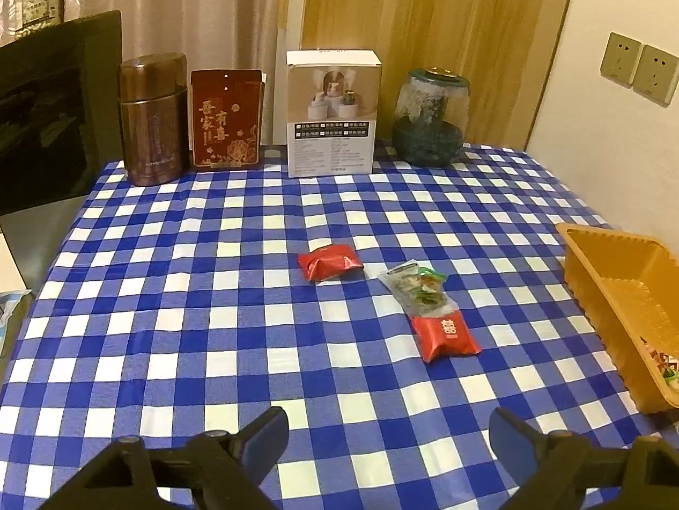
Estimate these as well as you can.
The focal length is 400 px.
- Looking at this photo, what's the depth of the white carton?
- 52.2 cm
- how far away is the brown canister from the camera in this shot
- 44.9 cm
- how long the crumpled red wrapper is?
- 6.2 cm
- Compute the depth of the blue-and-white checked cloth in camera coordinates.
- 35.5 cm
